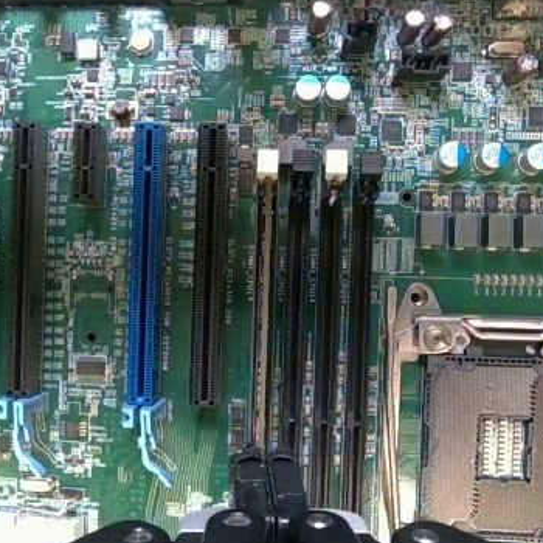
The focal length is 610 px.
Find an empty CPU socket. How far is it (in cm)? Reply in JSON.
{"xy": [503, 441], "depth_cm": 19.3}
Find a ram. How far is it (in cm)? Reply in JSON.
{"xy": [262, 311], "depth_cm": 19.7}
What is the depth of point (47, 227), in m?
0.206
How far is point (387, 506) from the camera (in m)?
0.195
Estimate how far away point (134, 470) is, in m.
0.204
